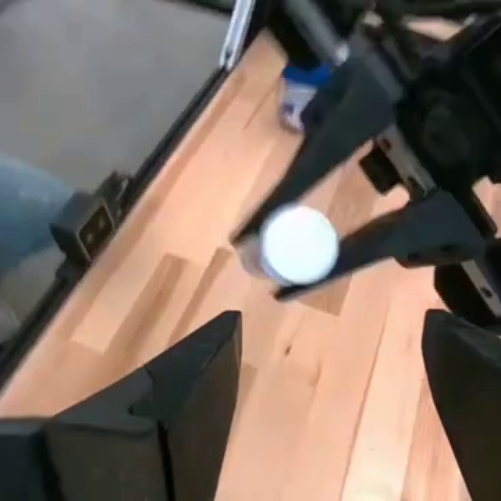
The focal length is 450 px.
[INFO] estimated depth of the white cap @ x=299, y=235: 0.152 meters.
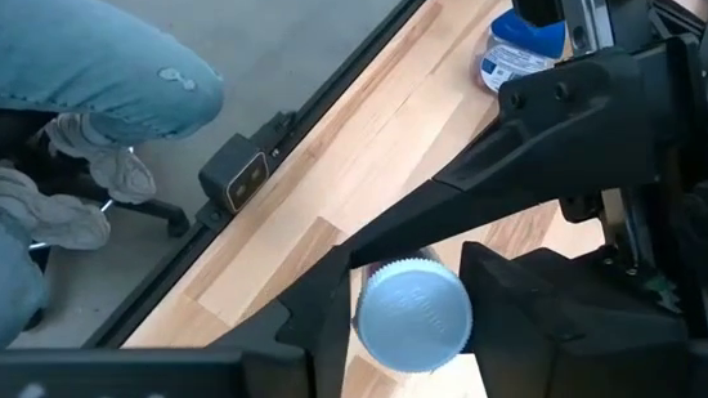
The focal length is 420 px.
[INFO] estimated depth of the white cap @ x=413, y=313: 0.098 meters.
